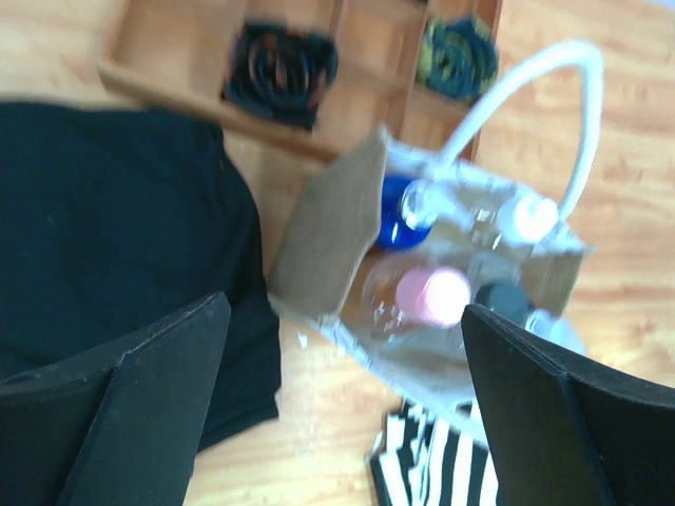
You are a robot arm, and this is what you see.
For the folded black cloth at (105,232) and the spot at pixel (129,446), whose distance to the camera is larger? The folded black cloth at (105,232) is deeper.
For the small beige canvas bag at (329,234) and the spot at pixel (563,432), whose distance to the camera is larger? The small beige canvas bag at (329,234) is deeper.
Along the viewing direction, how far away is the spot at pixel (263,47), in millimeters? I'd say 341 millimeters.
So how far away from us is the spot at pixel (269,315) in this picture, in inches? It's about 14.1 inches away.
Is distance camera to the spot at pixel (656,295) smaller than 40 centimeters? no
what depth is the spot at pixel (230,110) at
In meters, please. The camera is 0.336 meters from the spot at pixel (230,110).
